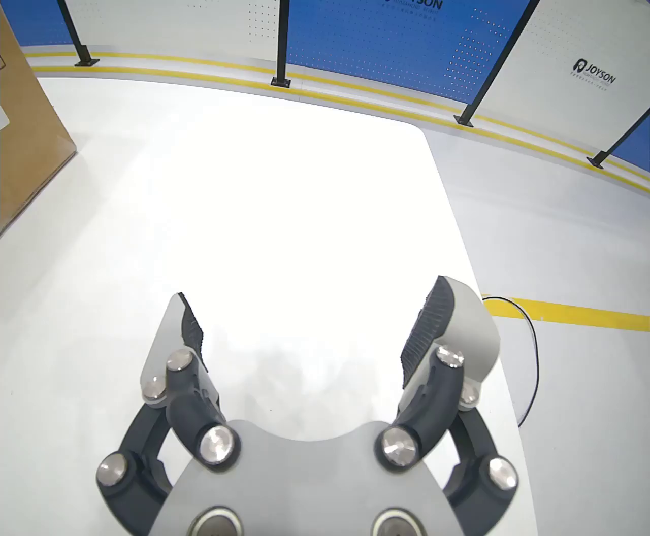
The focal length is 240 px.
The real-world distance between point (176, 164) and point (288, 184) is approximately 5.1 inches.
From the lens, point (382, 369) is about 7.4 inches away.
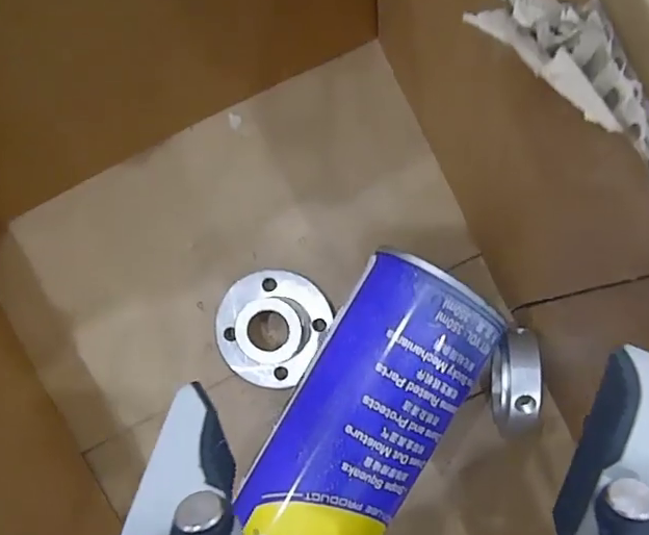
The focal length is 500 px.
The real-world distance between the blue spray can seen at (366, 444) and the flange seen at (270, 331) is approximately 3.4 inches.
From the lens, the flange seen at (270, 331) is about 9.8 inches away.
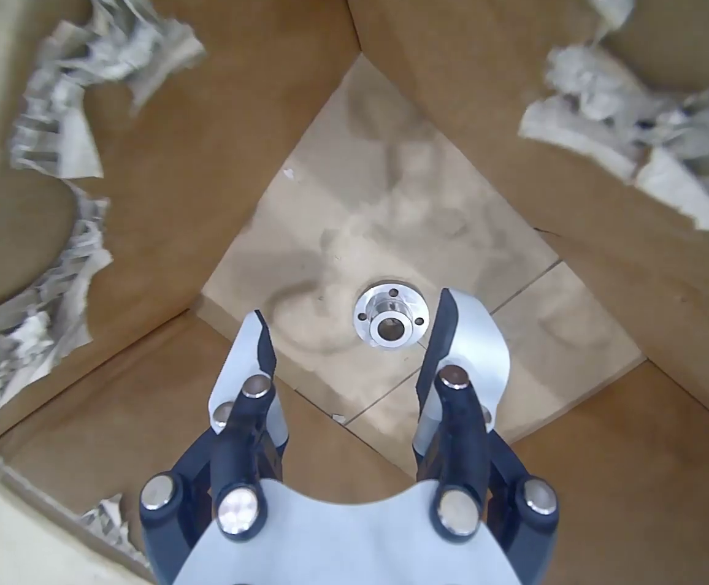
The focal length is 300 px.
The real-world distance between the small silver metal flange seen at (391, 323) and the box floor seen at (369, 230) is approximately 2.7 inches.
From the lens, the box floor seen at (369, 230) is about 8.2 inches away.
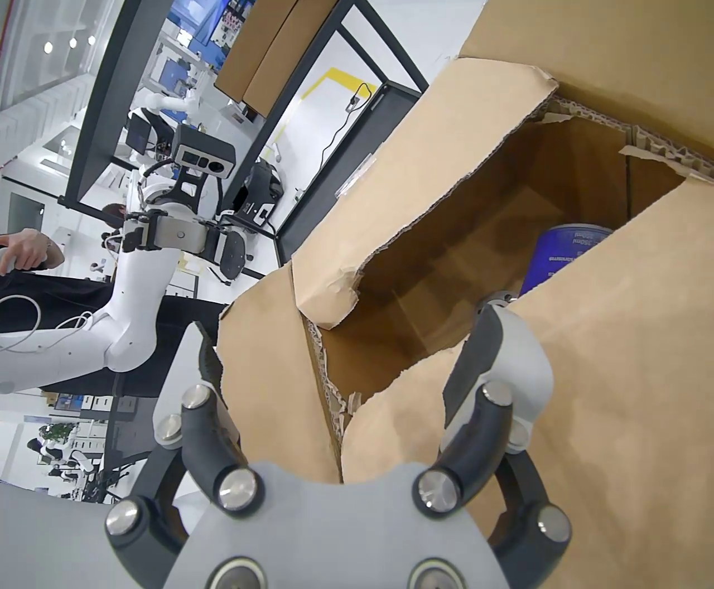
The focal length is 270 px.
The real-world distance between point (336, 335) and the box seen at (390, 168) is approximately 6.1 inches.
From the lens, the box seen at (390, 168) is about 8.4 inches away.
